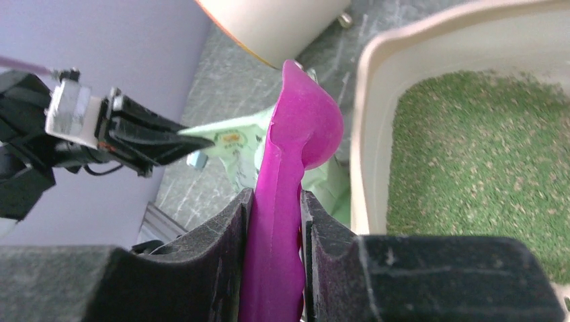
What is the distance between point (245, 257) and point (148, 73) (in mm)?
794

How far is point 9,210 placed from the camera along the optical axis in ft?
1.113

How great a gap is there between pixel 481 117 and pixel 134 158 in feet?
1.473

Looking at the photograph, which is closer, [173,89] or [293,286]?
[293,286]

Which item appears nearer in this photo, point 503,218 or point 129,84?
point 503,218

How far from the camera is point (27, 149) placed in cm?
33.6

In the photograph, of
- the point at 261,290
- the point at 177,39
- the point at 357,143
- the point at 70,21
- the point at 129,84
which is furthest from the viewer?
the point at 177,39

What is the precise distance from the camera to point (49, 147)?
1.147 ft

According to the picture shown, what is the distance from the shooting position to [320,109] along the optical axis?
17.8 centimetres

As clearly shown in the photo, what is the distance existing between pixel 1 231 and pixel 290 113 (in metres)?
0.407

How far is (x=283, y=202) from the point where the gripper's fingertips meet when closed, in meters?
0.023

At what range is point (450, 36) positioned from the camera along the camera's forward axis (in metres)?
0.360

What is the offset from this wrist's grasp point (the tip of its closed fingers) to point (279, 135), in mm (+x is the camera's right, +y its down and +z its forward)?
(0, -32, 10)

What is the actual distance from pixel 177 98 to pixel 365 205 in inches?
27.09

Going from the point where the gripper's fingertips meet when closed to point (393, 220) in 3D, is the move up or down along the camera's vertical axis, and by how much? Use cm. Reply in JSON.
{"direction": "down", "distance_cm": 7.0}

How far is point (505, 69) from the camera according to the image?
1.246 feet

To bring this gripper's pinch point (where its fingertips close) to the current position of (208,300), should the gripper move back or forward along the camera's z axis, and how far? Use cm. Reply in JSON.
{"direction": "back", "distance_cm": 8.7}

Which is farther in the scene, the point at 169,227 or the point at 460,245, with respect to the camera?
the point at 169,227

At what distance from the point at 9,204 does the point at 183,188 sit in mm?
435

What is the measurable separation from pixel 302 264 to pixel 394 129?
0.389 m

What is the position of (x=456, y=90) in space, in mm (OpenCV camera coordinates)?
(234, -97, 407)

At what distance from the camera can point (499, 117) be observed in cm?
37.0

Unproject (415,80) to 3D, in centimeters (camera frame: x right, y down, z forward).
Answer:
(19.2, -12.2, 44.6)

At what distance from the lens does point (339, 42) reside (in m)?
0.556

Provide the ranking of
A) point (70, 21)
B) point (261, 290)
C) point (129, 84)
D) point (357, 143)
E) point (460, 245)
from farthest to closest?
point (129, 84) → point (70, 21) → point (357, 143) → point (261, 290) → point (460, 245)

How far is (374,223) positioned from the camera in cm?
41.2

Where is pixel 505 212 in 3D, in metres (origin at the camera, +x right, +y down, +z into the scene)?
(0.258, 0.063, 0.345)
